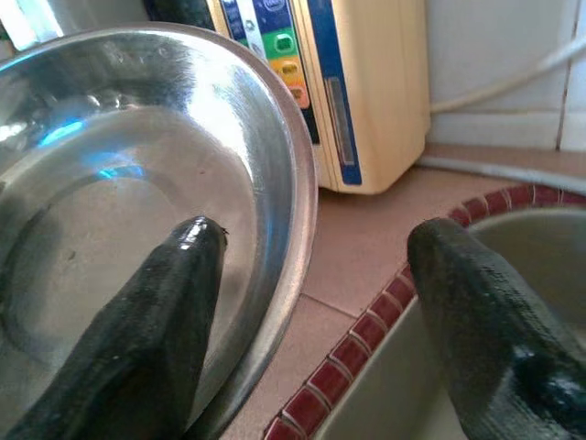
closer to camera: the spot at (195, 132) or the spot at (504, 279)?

The spot at (504, 279).

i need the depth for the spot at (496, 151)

About 36.3 cm.

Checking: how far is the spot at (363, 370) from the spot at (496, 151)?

About 27.0 cm.

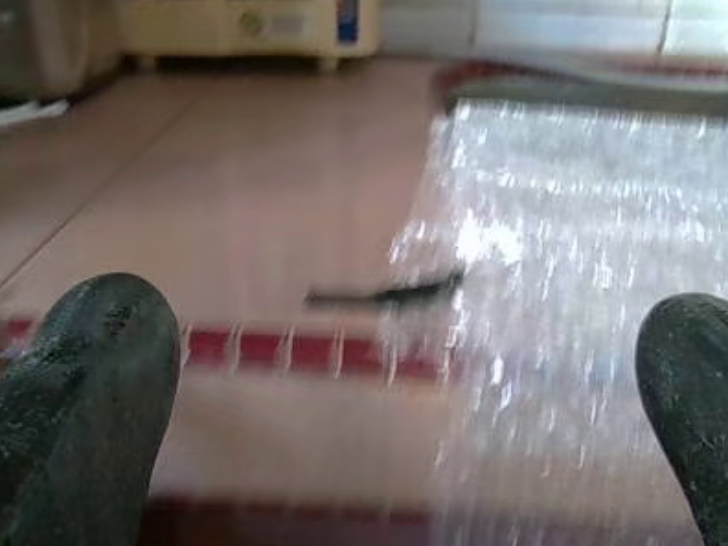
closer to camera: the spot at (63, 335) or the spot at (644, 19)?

The spot at (63, 335).

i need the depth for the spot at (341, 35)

About 60.8 cm.

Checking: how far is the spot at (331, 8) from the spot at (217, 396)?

About 41.2 cm.

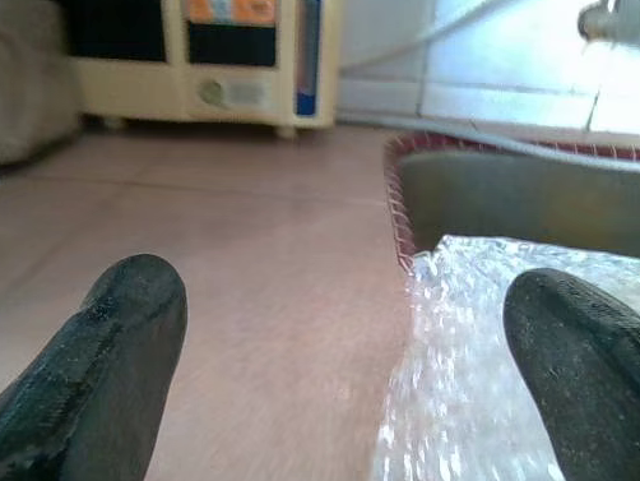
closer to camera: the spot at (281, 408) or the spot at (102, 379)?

The spot at (102, 379).

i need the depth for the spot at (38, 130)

About 36.8 cm.

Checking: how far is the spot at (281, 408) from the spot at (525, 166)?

About 42.5 cm.

